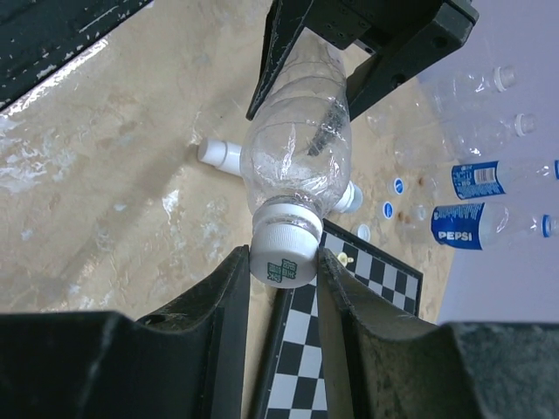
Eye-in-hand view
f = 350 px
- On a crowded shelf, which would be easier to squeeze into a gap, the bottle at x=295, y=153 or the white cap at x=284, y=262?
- The white cap.
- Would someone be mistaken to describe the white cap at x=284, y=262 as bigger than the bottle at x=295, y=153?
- Yes.
